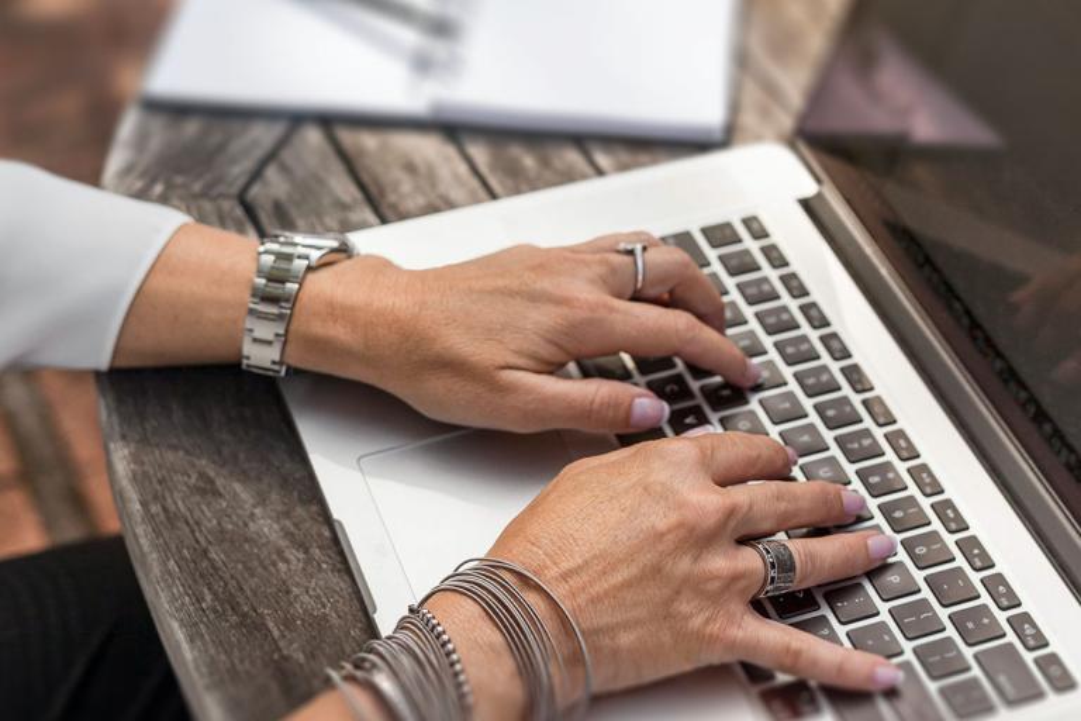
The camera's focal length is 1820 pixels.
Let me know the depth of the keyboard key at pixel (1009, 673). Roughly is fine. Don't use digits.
fifty-eight centimetres

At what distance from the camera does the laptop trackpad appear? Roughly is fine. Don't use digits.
sixty-three centimetres

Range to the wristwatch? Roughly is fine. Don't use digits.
sixty-six centimetres

